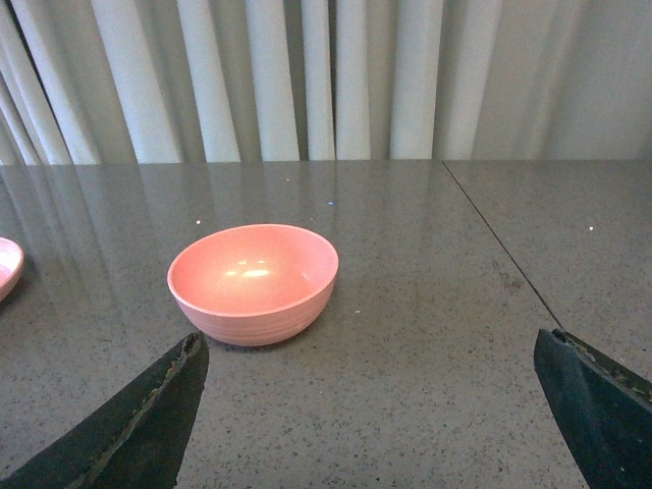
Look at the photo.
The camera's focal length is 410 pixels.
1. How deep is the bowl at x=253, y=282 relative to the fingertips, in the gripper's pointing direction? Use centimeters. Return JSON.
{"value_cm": 25.0}
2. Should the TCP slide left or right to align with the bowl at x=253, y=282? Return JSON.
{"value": "left"}
